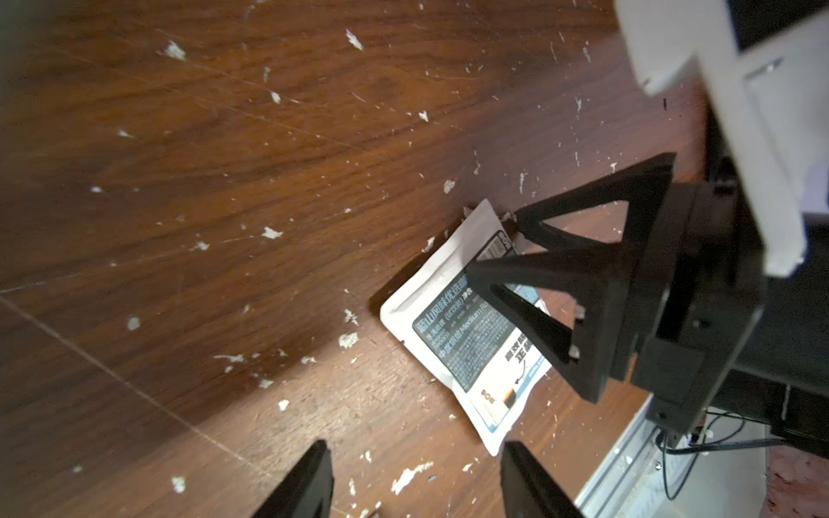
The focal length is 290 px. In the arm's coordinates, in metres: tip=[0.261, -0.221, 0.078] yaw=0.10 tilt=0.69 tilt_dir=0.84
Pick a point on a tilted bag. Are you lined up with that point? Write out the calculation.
Tilted bag: pixel (466, 354)
Spot straight below the gripper: (354, 387)
Gap right in the picture ≈ 0.070 m
Gap up in the picture ≈ 0.006 m
Picture right, in the arm's axes = (cos(yaw), sin(yaw)) = (cos(0.10), sin(0.10)) = (0.995, 0.100)
Picture up, in the arm's axes = (-sin(yaw), cos(yaw)) = (-0.100, 0.995)
Move = gap right × picture right + gap up × picture up = 0.070 × (0.995, 0.100) + 0.006 × (-0.100, 0.995) = (0.069, 0.013) m
New position = tip + move = (0.261, -0.221) + (0.069, 0.013) = (0.330, -0.208) m
Distance to move = √(0.069² + 0.013²) = 0.070 m
Lined up (within 0.02 m)? 0.070 ≥ 0.02, so no
